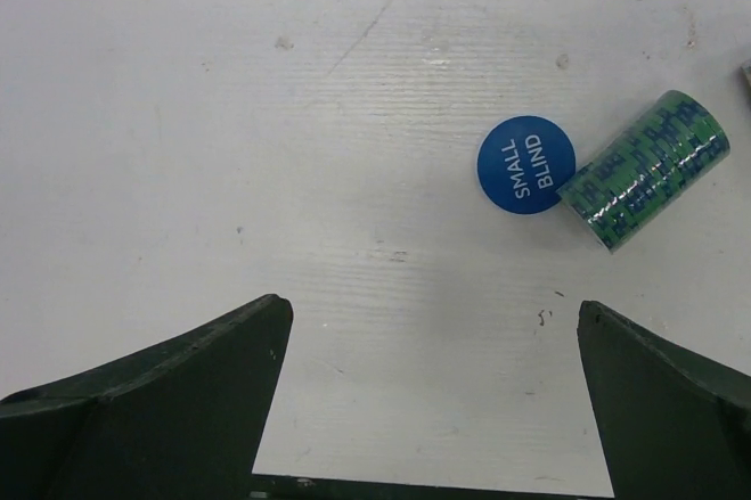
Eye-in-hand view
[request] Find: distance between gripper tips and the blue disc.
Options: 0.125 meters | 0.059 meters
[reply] 0.125 meters
